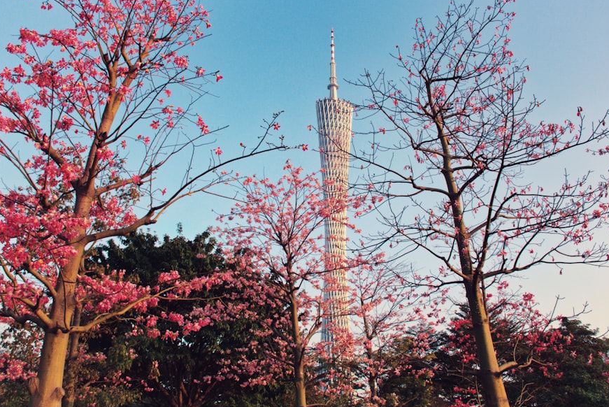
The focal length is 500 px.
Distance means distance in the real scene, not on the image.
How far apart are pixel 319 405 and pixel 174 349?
7383 millimetres

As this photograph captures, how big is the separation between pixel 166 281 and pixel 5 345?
9945 mm

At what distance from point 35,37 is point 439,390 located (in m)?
31.8

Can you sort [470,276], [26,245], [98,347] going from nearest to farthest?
[26,245], [470,276], [98,347]

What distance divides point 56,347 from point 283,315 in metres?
14.0

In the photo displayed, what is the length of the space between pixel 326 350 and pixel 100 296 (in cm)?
1192

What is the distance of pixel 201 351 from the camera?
18711 millimetres

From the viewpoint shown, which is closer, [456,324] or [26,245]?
[26,245]

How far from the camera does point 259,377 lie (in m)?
17.9

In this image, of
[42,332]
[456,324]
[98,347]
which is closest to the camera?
[456,324]

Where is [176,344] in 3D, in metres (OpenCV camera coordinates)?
(-4.75, 5.23, 18.42)

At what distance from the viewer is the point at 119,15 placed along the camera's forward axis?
7.39 metres

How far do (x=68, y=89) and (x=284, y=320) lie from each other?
12.9m

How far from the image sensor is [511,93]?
662cm

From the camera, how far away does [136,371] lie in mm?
18494

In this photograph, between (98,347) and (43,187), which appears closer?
(43,187)

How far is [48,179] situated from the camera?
640 centimetres

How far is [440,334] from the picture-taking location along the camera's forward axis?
33.3 metres

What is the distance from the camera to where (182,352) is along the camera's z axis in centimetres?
1837

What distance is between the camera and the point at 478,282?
6.68 metres

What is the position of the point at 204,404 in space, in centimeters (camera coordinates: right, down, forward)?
(-430, 865, 2132)

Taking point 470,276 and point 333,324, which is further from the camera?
point 333,324

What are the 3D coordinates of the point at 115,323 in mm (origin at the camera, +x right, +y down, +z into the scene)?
(-6400, 4068, 16835)
